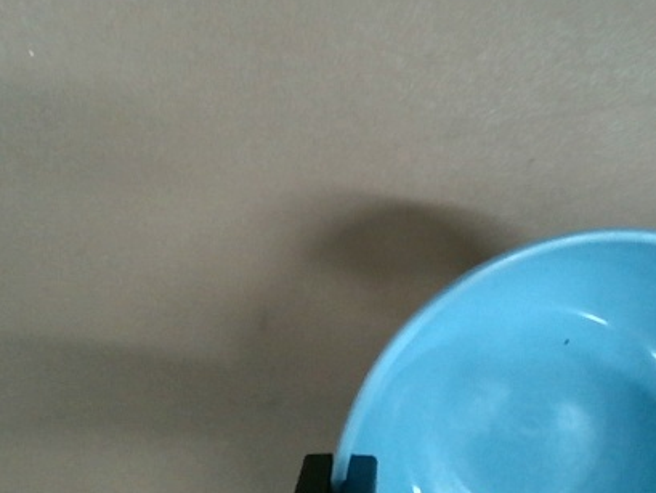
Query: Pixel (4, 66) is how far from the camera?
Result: 18.6 cm
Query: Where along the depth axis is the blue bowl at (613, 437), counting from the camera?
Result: 18.1 cm
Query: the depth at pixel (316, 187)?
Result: 20.2 cm
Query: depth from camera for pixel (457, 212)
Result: 20.8 cm
